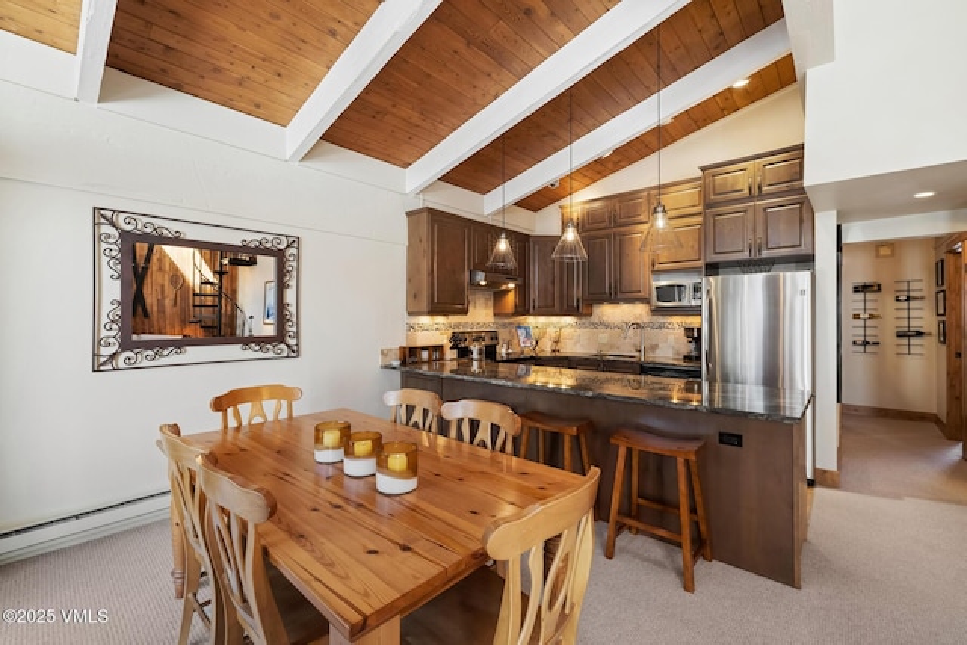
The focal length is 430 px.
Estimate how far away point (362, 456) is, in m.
1.60
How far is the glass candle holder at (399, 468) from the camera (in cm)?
143.8
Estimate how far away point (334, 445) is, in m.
1.73
